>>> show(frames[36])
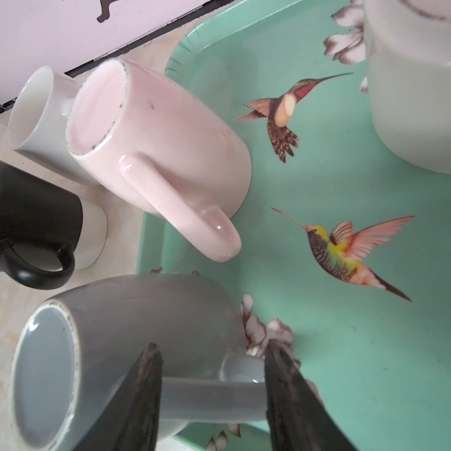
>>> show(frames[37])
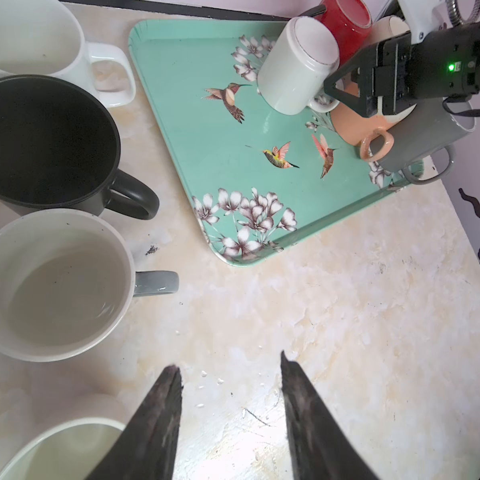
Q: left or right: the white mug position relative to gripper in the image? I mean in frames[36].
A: Left
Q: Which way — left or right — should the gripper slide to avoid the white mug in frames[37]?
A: Right
